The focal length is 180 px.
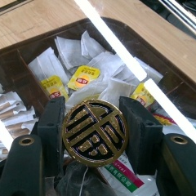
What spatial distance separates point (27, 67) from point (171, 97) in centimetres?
15.3

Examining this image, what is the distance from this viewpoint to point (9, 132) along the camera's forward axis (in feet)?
0.472

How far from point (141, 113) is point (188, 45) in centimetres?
28.9

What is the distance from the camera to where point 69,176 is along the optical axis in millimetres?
130

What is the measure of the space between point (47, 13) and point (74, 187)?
29.2 cm

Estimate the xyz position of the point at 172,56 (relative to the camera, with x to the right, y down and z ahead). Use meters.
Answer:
(0.118, -0.066, 0.298)

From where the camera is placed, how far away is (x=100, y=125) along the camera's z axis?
0.082 m

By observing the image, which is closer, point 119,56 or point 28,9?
point 119,56

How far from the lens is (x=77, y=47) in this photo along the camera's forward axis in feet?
0.689

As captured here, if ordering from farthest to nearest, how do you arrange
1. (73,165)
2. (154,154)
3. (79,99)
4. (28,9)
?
(28,9)
(79,99)
(73,165)
(154,154)

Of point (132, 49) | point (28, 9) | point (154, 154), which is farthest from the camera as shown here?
point (28, 9)

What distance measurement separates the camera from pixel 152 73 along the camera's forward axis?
0.205 m

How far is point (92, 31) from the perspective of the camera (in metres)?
0.228

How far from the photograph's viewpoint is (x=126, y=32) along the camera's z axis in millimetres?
218

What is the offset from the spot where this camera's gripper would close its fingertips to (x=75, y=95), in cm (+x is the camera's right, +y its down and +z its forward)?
(-1.6, -0.9, 5.0)

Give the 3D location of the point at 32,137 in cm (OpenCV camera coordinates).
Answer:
(-2.5, 1.5, 6.6)

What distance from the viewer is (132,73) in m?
0.199

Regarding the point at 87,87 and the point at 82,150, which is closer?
the point at 82,150

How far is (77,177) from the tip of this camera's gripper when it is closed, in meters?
0.056

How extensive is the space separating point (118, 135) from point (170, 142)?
0.072 ft

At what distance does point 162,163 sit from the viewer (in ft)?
0.229

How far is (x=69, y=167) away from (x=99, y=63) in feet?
0.373

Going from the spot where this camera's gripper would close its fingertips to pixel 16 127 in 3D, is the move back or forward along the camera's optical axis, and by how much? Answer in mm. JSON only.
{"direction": "forward", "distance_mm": 35}

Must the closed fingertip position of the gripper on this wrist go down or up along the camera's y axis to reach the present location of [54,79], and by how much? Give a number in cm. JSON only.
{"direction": "up", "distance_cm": 2.6}

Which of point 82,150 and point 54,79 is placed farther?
point 54,79

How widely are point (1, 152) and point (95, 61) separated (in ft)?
0.438

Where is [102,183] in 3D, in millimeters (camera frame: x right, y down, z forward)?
(3, 61, 128)
